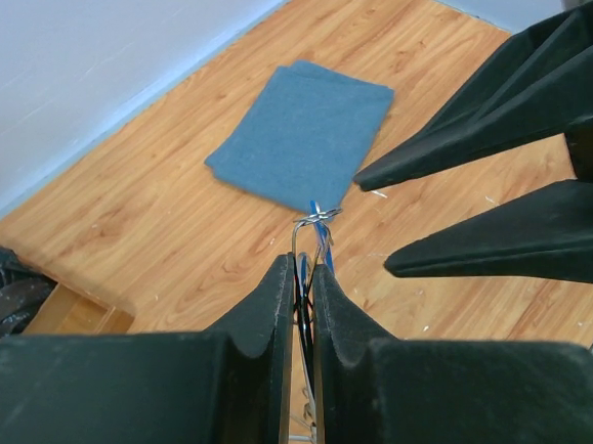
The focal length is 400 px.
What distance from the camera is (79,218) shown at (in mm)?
600

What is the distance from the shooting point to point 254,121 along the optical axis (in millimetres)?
620

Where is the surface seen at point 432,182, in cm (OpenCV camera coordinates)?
(18.4, -5.3, 53.5)

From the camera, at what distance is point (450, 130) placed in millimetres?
118

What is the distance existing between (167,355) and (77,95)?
2.325 ft

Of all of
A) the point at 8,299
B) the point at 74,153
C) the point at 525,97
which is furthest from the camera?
the point at 74,153

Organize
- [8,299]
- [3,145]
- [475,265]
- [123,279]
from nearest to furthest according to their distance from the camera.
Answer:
[475,265]
[8,299]
[123,279]
[3,145]

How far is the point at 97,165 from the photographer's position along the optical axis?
64.3 cm

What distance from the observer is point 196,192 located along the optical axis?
588mm

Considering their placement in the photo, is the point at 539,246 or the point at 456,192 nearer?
the point at 539,246

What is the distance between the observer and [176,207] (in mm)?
581

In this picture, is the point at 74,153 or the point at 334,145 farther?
the point at 74,153

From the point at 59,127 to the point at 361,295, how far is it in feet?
1.753

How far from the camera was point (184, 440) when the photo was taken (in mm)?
29

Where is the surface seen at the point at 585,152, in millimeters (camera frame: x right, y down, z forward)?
(102, -24, 137)

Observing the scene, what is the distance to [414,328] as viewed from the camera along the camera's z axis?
45.3cm

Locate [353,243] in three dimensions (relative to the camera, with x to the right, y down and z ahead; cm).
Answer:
(7.3, 2.8, 51.2)

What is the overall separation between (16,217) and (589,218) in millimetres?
723

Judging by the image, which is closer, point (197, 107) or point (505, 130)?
point (505, 130)

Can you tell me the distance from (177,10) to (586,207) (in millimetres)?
703

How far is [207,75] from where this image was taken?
0.703 meters

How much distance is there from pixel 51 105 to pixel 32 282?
283 millimetres

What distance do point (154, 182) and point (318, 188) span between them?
25.5cm
